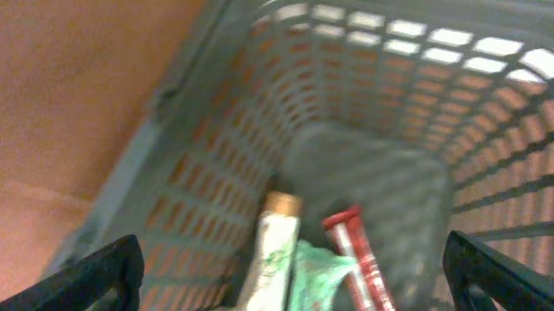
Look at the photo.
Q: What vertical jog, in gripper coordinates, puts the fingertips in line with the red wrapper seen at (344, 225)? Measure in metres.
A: 0.193 down
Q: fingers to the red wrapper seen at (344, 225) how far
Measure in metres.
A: 0.309
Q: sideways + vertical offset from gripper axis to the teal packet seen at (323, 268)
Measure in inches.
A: 1.3 right, then 8.4 down
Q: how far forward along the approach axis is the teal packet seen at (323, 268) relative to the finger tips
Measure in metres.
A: 0.184
